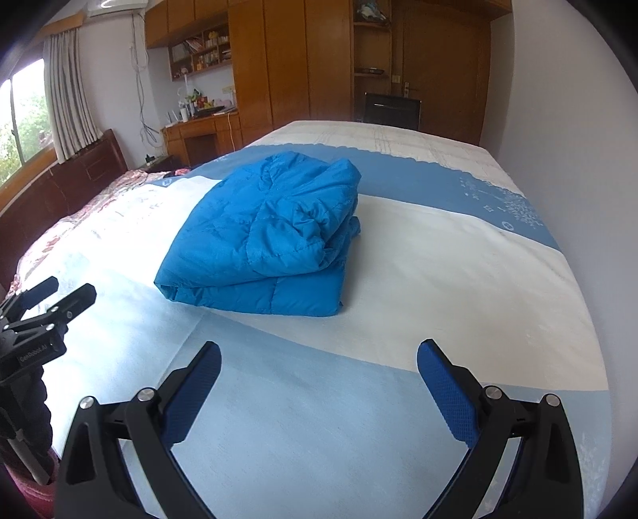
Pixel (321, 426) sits 18.8 centimetres from the camera.
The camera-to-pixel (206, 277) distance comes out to 24.4 centimetres.
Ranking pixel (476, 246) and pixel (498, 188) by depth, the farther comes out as pixel (498, 188).
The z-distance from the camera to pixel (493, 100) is 142.7 centimetres.
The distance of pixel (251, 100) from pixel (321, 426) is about 236.0 centimetres.
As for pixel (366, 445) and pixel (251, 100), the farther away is pixel (251, 100).
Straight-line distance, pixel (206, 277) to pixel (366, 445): 23.0 centimetres.
